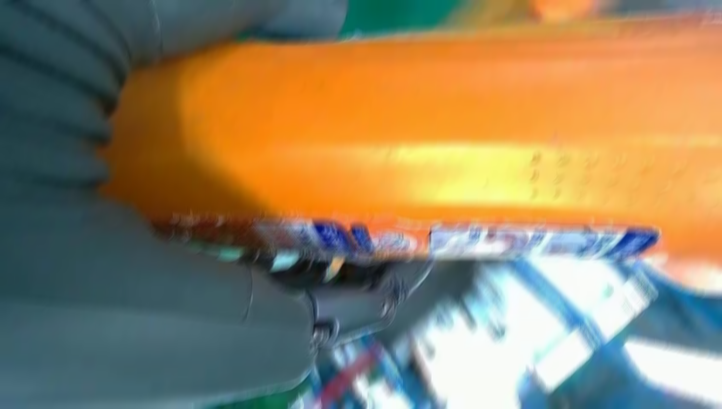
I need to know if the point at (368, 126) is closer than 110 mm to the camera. Yes
